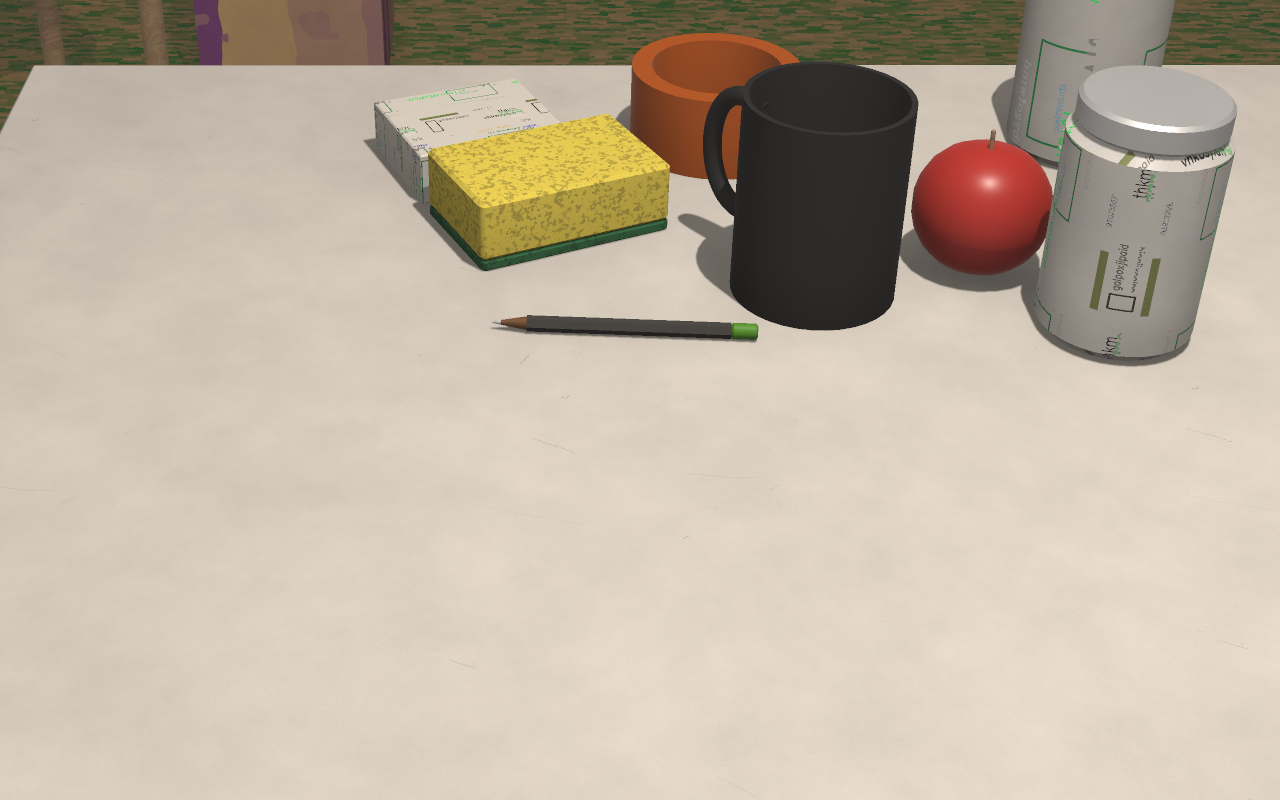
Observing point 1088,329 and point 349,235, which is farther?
point 349,235

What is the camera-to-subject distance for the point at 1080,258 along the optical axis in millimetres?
867

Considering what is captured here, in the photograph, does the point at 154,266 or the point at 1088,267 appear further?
the point at 154,266

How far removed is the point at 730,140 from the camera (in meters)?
1.025

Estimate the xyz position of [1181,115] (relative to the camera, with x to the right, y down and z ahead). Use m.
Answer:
(0.247, -0.130, 0.830)

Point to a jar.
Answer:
(1135, 211)

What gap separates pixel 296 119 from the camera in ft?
3.566

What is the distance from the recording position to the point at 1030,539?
770 millimetres

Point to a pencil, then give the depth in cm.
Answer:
(633,327), 89.1 cm

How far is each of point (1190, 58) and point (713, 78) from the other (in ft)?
6.452

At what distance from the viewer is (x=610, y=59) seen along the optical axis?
277.8 centimetres

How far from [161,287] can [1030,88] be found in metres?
0.502

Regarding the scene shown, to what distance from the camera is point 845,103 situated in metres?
0.923

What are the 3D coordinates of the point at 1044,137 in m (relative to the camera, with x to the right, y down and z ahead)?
(0.235, -0.153, 1.055)

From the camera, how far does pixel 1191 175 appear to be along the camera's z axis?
0.829 meters

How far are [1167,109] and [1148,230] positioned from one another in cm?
5.6

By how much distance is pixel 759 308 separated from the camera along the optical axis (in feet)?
2.990

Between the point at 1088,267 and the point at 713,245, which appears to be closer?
the point at 1088,267

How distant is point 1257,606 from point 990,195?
266 millimetres
